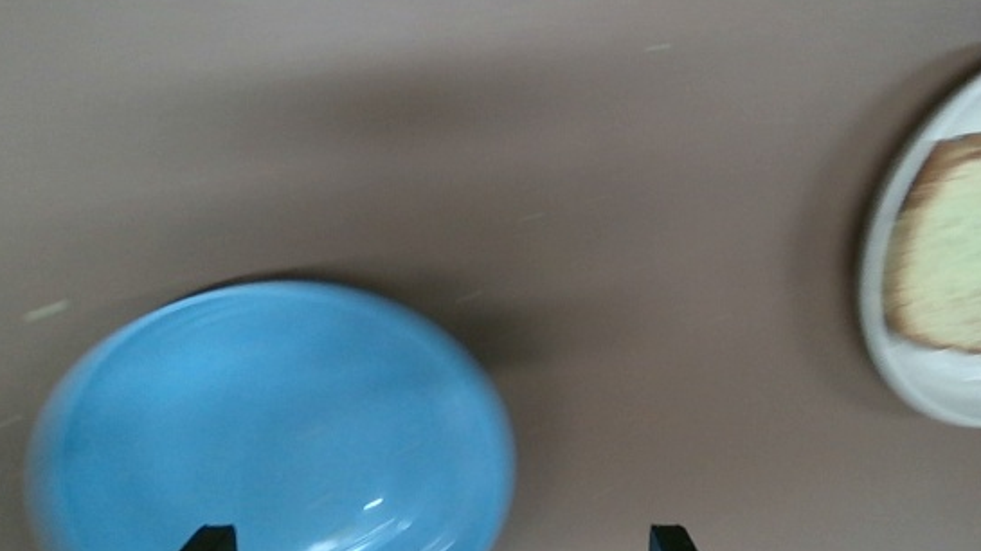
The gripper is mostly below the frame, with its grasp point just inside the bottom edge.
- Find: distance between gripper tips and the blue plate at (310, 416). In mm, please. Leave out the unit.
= 175
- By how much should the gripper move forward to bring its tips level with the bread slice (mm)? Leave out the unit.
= 186
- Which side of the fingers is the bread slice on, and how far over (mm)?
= 251 right
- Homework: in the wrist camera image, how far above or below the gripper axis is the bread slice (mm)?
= 59 up
